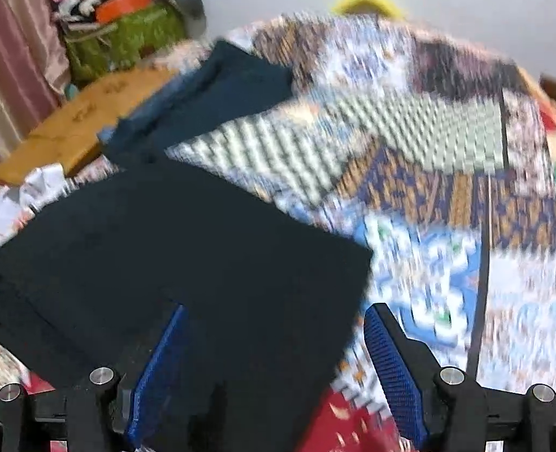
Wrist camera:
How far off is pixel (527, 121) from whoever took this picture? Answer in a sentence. Looking through the camera, pixel (527, 121) is about 15.6 in away.
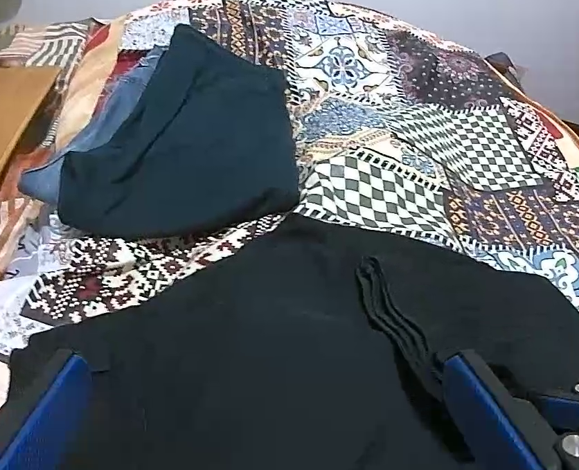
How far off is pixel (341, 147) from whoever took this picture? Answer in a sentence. Looking through the camera, pixel (341, 147) is about 18.0 in away.
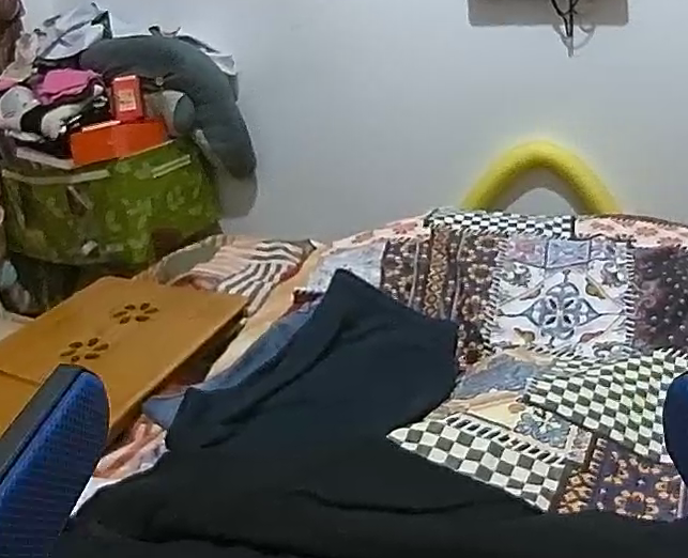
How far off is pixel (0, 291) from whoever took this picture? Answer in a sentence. Looking through the camera, pixel (0, 291) is about 70.4 in away.
